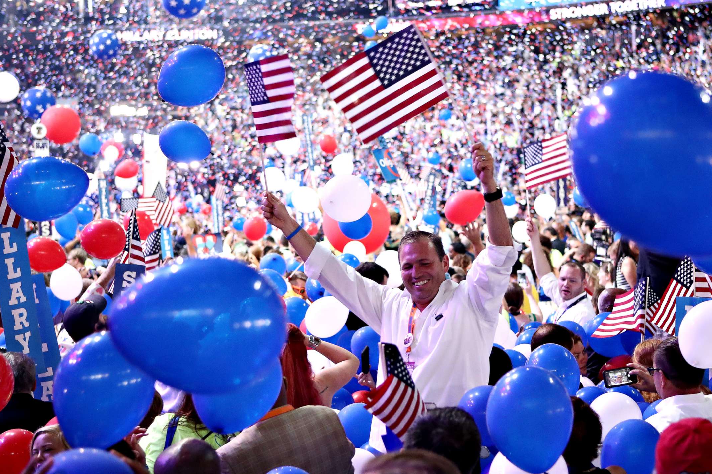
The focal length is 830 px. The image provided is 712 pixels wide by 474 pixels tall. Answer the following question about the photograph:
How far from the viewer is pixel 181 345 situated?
83.9 inches

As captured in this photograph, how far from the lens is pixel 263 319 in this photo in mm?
2225

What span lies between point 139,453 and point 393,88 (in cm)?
295

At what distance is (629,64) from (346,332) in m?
22.9

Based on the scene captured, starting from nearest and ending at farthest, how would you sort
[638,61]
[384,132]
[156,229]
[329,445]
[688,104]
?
1. [688,104]
2. [329,445]
3. [384,132]
4. [156,229]
5. [638,61]

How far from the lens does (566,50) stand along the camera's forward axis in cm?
2948

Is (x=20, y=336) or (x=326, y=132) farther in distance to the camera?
(x=326, y=132)

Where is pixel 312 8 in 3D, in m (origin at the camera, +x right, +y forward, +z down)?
(-1.73, 32.86, -9.04)

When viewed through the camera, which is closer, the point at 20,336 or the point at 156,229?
the point at 20,336

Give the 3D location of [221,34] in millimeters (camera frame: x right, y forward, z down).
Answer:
(-5077, 31620, -7670)

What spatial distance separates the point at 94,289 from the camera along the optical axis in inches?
238

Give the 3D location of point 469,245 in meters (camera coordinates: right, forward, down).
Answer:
(1.30, 9.46, 0.10)

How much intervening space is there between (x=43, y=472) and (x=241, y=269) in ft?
2.24

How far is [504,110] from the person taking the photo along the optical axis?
27.3 meters

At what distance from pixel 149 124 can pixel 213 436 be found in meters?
27.6

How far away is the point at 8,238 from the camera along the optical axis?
441 centimetres

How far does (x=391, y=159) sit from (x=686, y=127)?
65.1 feet

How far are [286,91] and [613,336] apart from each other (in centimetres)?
259

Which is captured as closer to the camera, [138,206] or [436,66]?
[436,66]

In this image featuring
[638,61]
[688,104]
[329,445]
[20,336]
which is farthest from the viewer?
[638,61]

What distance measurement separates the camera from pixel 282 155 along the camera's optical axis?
25.3 metres

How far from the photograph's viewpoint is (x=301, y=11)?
32.9 m

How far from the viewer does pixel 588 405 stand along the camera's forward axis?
3136 mm
